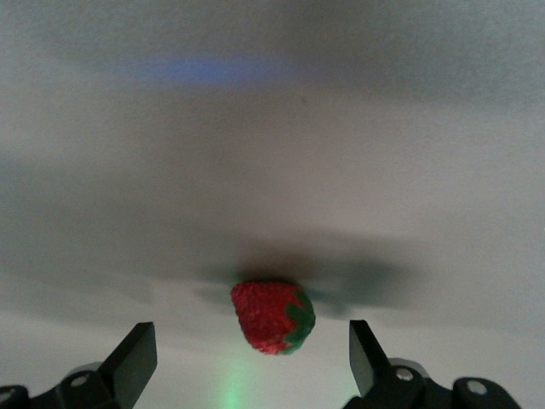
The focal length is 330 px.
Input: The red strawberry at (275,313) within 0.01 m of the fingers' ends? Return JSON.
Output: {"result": false}
